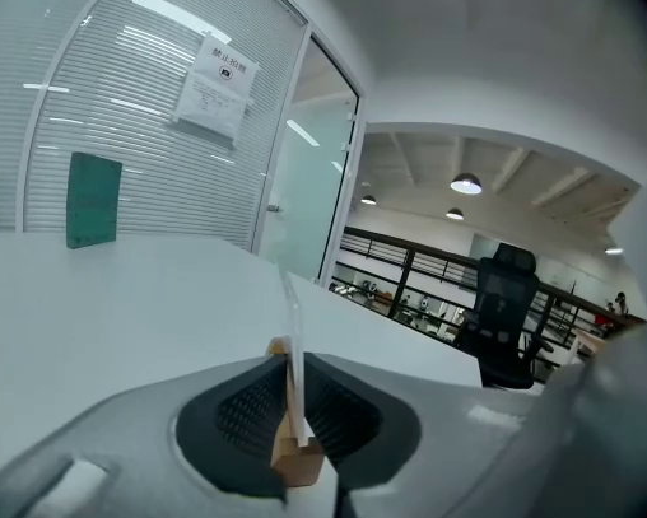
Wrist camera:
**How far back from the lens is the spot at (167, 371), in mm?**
Approximately 137 millimetres.

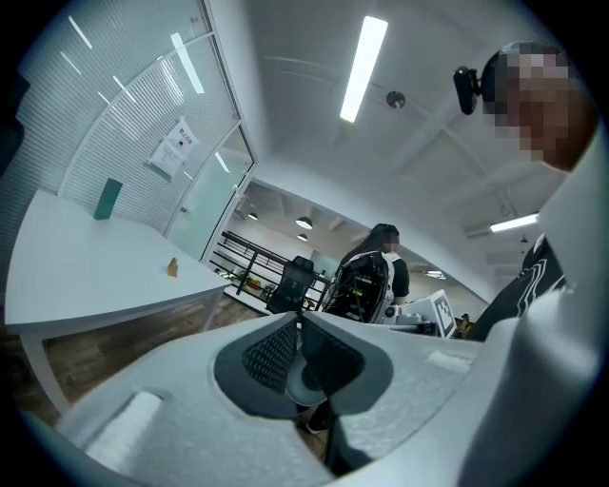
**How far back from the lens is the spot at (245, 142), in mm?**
Approximately 1905 millimetres.

